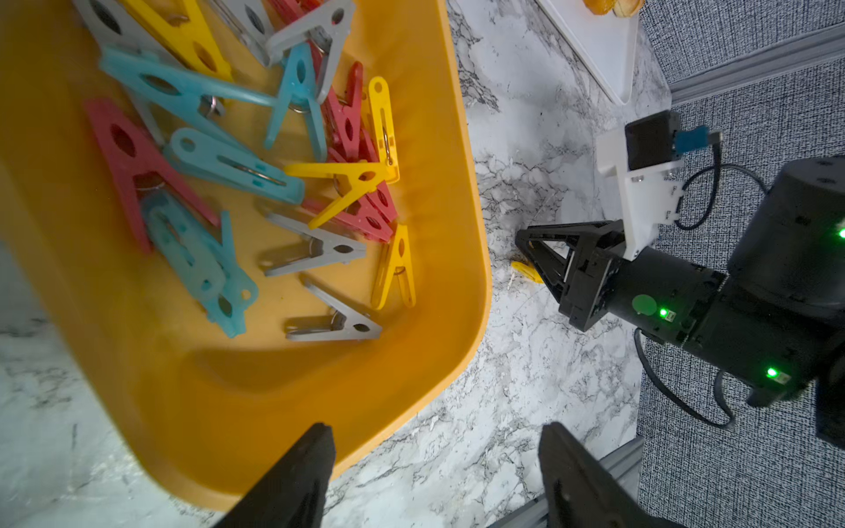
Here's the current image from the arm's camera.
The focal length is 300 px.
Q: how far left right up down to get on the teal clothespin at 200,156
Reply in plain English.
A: The horizontal and vertical correction to target the teal clothespin at 200,156 is 9.4cm to the left and 7.2cm up.
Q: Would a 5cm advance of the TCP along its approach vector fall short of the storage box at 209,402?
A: No.
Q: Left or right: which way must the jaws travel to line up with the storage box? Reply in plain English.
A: The lateral correction needed for the storage box is to the left.
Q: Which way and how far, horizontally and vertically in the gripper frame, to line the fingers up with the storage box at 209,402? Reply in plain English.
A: The in-plane displacement from the gripper axis to the storage box at 209,402 amounts to 10.0cm to the left and 2.4cm down.
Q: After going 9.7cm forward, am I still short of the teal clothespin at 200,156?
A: No.
